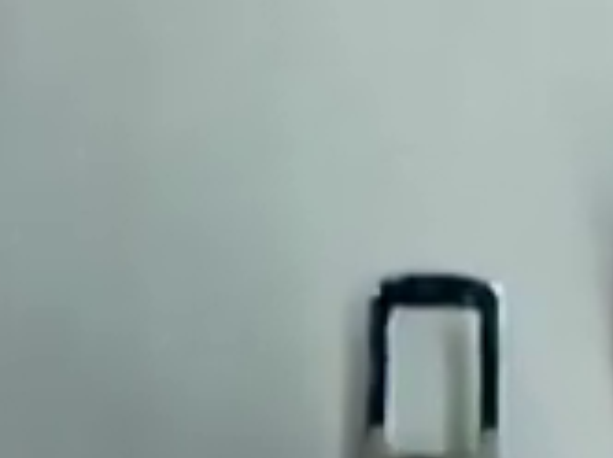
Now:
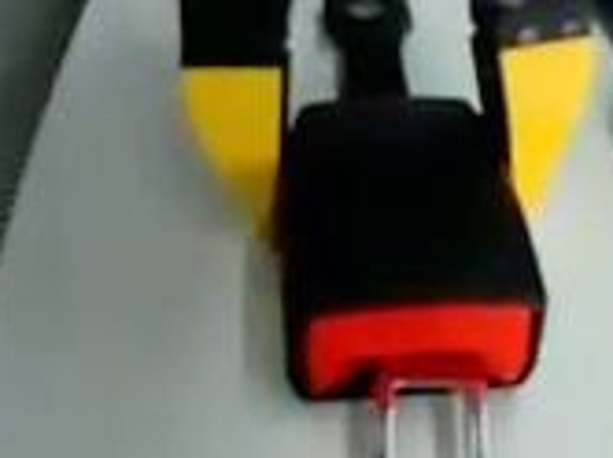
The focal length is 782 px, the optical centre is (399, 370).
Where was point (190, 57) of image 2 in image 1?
out of view
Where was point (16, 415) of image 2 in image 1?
out of view
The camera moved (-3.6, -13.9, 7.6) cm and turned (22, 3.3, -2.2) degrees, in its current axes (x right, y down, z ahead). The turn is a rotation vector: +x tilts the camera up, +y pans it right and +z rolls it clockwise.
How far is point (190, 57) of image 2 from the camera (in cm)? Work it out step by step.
Same point in image 1: out of view, so can't triangulate
Depth by eye ≈ 14.4 cm
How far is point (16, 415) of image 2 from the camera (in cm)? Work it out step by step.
Same point in image 1: out of view, so can't triangulate
Depth by eye ≈ 15.8 cm
